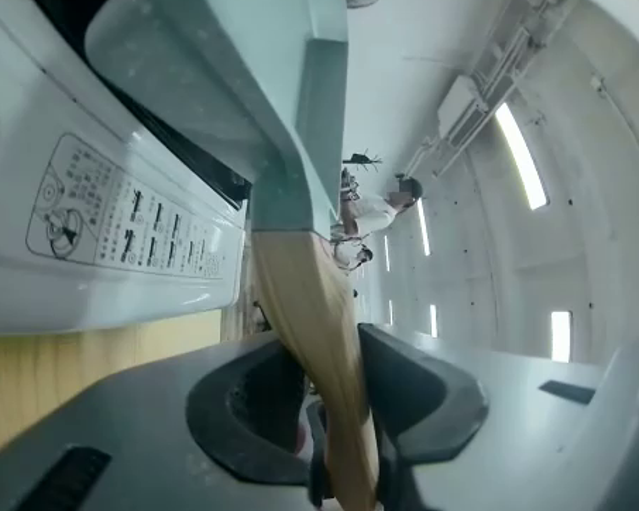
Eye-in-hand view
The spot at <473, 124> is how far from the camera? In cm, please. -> 249.3 cm
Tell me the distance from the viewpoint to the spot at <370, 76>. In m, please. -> 2.755 m
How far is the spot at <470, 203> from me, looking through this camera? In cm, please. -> 357.6 cm
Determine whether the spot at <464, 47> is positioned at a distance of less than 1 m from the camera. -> nope
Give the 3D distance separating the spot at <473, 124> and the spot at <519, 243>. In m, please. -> 1.959 m
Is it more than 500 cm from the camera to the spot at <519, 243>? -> nope
